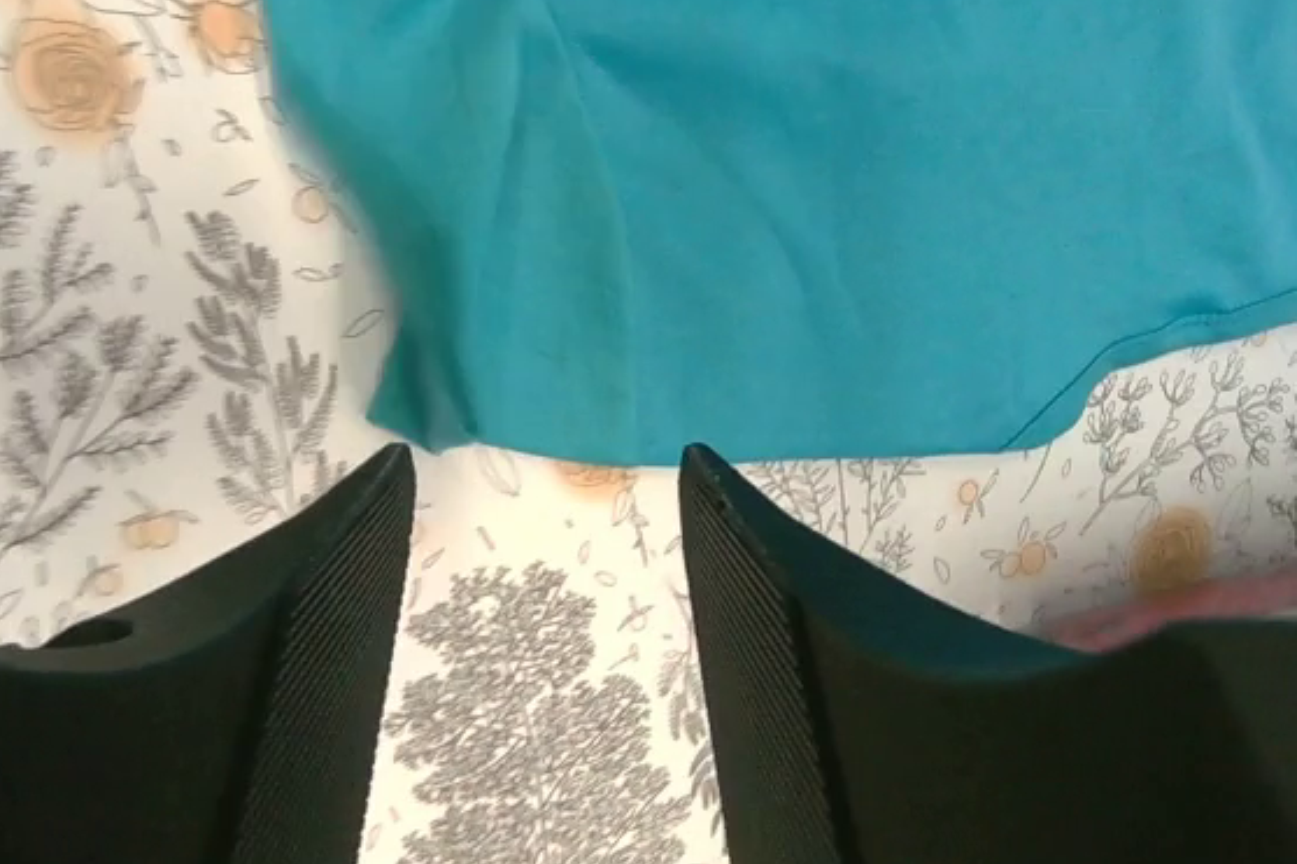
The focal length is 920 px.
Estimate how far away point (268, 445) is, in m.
0.25
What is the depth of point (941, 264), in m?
0.30
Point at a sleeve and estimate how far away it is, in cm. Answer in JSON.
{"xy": [420, 54], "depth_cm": 23.9}
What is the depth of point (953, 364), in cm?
30.3
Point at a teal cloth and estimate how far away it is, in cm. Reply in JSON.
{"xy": [767, 115], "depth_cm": 27.0}
